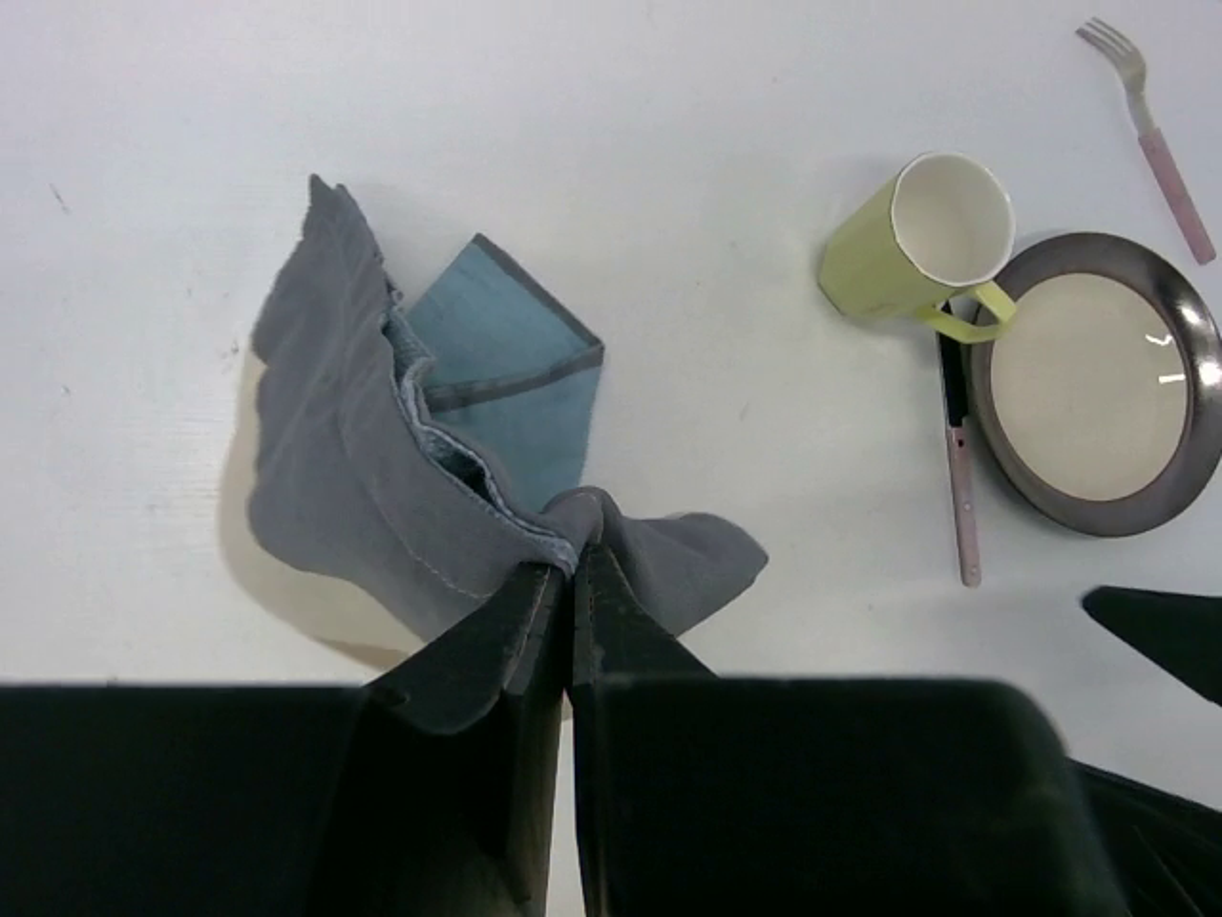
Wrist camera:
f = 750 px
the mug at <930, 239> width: 0.095 m
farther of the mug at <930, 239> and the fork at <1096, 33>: the fork
